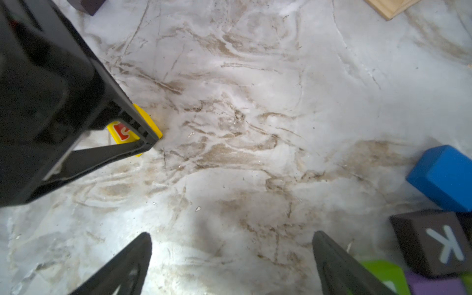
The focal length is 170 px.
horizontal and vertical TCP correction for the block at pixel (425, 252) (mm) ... right 117, down 11
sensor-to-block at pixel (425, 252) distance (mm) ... 101
